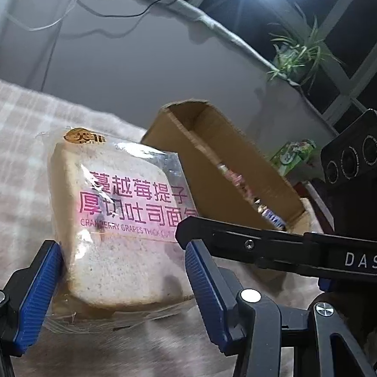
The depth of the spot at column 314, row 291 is 0.40 m.
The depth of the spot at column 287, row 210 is 0.44 m.
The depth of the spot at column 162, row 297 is 0.12 m.
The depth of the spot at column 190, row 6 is 0.59 m.
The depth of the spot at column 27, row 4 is 0.45 m.
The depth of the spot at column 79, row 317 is 0.09 m.
